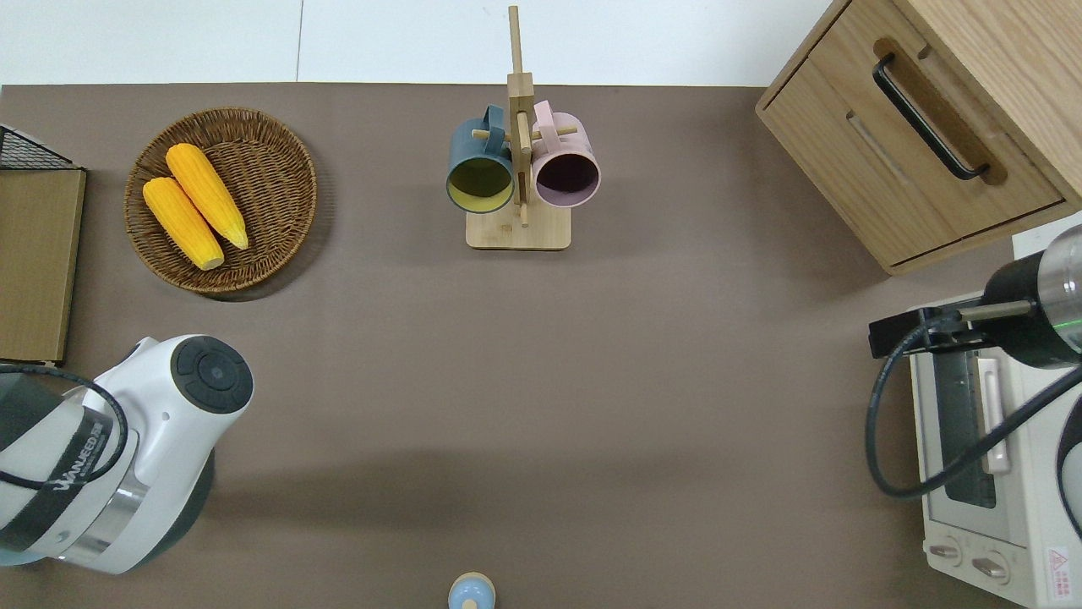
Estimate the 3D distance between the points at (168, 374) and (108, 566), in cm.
13.8
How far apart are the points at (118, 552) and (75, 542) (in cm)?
2.7
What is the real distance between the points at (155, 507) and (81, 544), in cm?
4.5
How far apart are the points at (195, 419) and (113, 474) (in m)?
0.059
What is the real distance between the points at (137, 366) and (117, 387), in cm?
2.5
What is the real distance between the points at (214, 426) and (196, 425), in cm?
1.4
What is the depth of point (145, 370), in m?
0.444
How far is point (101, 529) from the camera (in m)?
0.400
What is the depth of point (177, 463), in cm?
43.3
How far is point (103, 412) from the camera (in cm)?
46.7
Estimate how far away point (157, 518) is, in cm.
42.2
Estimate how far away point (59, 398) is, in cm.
41.1
